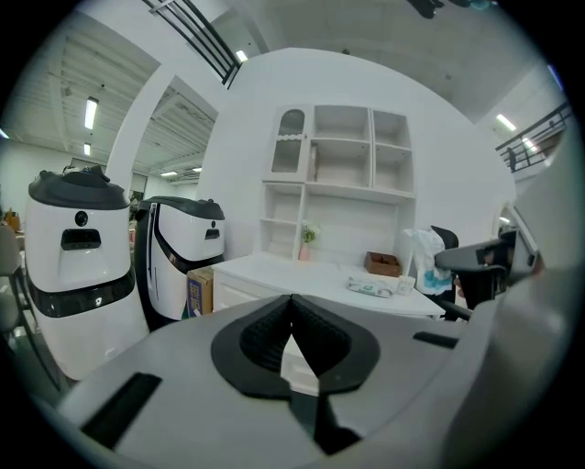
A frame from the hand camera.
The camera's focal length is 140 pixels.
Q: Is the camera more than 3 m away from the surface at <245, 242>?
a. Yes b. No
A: b.
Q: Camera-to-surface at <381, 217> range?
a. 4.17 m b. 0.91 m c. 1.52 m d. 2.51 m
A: b.
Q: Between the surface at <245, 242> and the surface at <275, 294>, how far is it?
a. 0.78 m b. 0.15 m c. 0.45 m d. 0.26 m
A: a.
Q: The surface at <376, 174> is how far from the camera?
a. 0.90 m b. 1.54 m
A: a.
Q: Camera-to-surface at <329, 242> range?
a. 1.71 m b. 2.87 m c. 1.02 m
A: c.
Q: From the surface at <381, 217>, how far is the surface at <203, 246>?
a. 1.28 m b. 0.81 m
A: a.
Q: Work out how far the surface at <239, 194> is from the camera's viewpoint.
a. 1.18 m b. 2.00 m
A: a.
